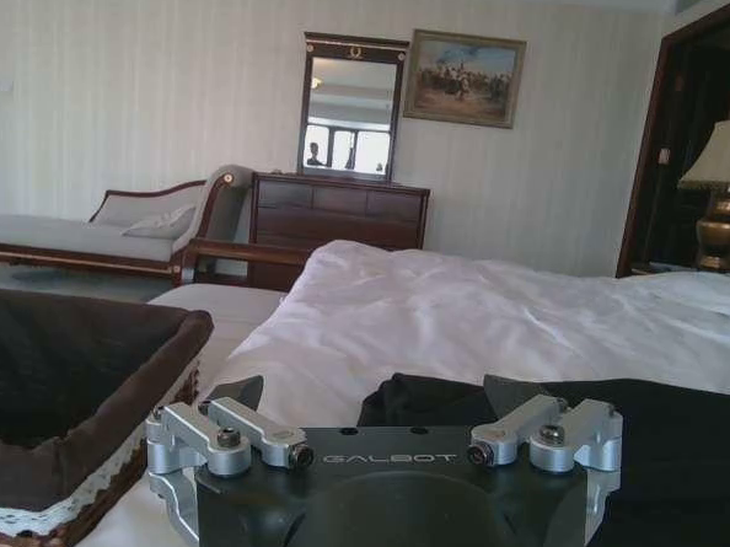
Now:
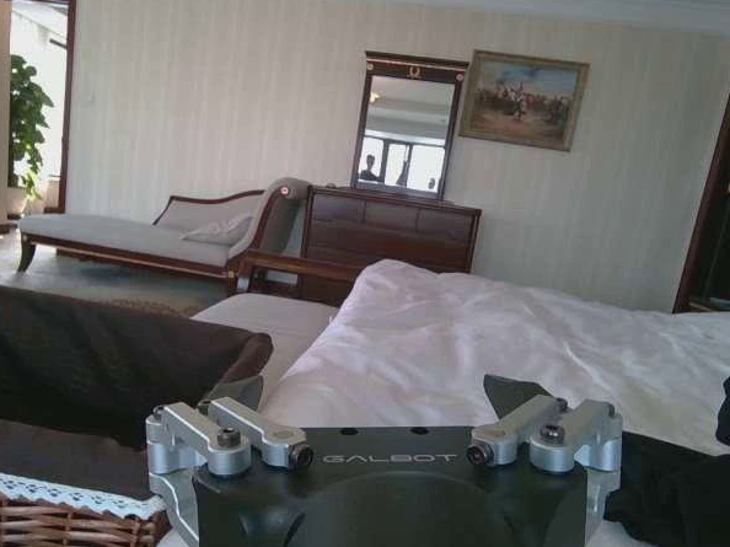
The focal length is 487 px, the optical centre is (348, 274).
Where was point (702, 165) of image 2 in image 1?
[635, 137]
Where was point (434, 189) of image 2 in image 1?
[382, 172]
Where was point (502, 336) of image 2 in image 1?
[460, 304]
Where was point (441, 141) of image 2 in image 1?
[386, 126]
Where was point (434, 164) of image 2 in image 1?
[380, 149]
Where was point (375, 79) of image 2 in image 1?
[316, 61]
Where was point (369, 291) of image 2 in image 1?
[319, 269]
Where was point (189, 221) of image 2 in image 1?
[129, 216]
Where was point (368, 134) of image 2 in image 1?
[311, 121]
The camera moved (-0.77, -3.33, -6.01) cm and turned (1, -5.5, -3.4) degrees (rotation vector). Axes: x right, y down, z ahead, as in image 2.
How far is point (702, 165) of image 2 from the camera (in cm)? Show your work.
Same point in image 1: (635, 137)
Lens distortion: small
Without the rotation = (635, 137) rotated by (-1, 5.5, 3.4) degrees = (708, 157)
Parallax in y = 157 - 165 = -8 px, too small to triangulate
Depth: about 334.2 cm
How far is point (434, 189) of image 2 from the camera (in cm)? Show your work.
Same point in image 1: (382, 172)
Lens distortion: small
Without the rotation = (382, 172) rotated by (-1, 5.5, 3.4) degrees = (435, 183)
Parallax in y = 183 - 189 = -6 px, too small to triangulate
Depth: about 355.8 cm
